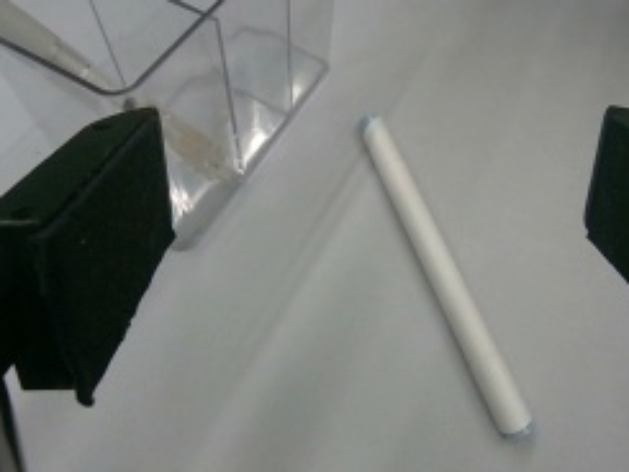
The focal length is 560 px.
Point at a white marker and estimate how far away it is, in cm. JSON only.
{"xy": [491, 373], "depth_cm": 20.3}
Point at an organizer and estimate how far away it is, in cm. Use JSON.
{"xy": [206, 26], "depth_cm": 16.9}
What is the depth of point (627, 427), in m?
0.20
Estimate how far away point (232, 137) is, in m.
0.22
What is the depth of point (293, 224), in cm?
24.4
